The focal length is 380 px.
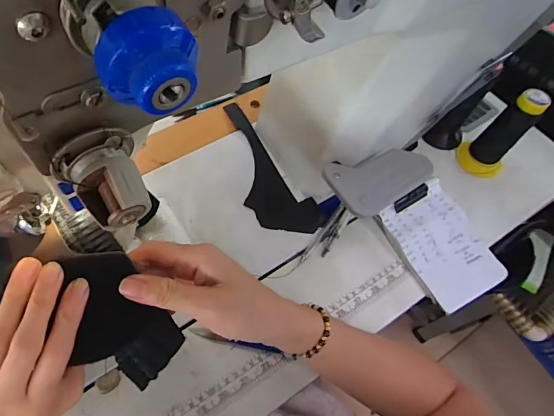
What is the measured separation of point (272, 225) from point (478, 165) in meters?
0.329

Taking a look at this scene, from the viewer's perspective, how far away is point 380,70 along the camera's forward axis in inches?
11.60

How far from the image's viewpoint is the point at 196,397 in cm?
37.9

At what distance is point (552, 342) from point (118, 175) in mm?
1713

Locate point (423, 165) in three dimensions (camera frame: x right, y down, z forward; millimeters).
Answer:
(158, -47, 435)

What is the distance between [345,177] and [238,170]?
0.481ft

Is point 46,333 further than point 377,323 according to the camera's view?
No

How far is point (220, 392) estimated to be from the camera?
15.08 inches

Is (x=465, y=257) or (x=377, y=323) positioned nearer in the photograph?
(x=377, y=323)

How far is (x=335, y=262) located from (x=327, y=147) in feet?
0.467

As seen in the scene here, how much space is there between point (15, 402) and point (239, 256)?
275 millimetres

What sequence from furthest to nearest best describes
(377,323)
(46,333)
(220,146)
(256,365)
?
1. (220,146)
2. (377,323)
3. (256,365)
4. (46,333)

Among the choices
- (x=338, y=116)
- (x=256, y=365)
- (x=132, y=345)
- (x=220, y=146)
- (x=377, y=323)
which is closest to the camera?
(x=132, y=345)

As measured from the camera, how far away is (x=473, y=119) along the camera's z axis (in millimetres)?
647

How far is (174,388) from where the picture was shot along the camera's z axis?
0.383 m

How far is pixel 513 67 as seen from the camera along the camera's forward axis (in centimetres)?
68.1

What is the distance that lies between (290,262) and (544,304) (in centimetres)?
71.3

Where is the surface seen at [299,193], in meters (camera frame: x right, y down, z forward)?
(0.029, -0.019, 0.507)

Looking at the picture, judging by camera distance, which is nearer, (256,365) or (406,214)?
(256,365)

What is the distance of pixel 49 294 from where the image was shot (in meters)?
0.223

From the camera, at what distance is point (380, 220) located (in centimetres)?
49.6

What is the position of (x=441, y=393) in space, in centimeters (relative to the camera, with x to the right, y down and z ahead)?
(15.0, 17.0, 36.7)

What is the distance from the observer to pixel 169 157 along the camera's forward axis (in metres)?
0.474
